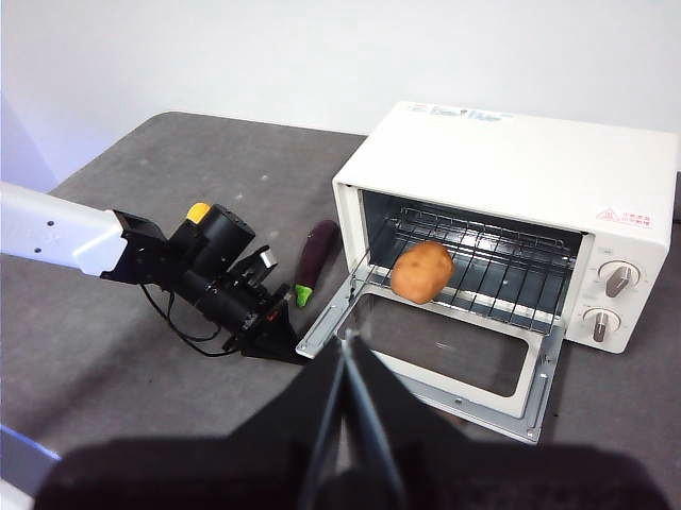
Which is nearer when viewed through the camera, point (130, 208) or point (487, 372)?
point (487, 372)

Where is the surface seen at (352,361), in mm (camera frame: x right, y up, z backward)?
(1, -25, -111)

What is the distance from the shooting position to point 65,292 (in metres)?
0.775

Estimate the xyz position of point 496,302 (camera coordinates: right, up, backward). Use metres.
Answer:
(0.188, -0.063, -0.614)

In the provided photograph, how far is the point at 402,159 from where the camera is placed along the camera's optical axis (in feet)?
1.954

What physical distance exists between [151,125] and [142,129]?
2.3cm

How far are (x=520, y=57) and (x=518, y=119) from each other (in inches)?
9.03

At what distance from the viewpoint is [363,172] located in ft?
1.919

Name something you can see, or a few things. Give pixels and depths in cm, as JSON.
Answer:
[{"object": "dark purple eggplant", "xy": [315, 256], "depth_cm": 73.4}, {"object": "cream-white oven", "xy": [531, 159], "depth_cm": 56.7}, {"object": "orange-brown potato", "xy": [421, 271], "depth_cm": 54.9}]

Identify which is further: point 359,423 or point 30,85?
point 30,85

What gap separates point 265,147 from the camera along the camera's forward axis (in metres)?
1.030

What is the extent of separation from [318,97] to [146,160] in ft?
1.299

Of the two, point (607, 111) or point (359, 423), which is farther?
point (607, 111)

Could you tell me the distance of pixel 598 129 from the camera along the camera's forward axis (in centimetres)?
59.8

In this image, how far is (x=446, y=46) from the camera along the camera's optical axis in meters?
0.836

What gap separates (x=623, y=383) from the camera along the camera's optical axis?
1.884 feet

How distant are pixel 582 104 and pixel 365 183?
0.471 m

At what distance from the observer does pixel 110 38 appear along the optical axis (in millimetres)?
1118
